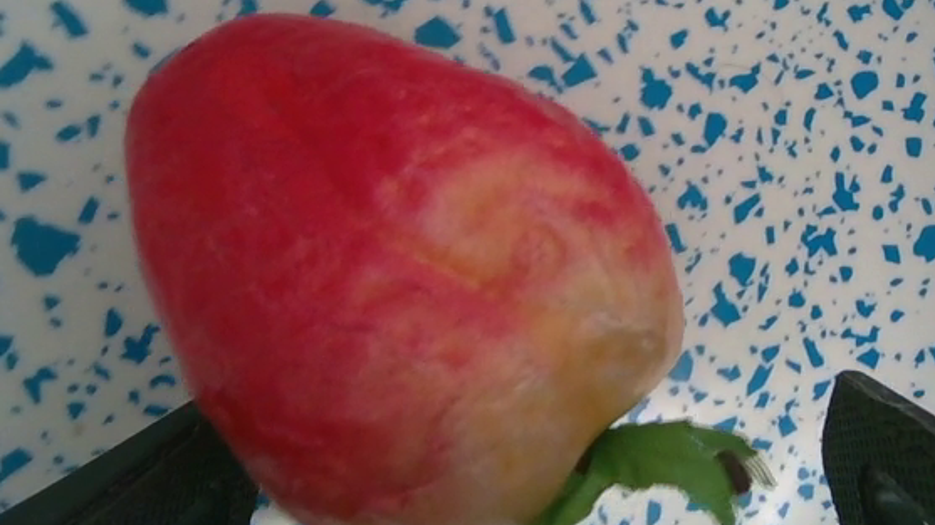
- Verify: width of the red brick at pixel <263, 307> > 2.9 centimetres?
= Not visible.
- What's the red fruit at pixel <388, 284>'s width, in centimetres? Just the number.
= 7.1
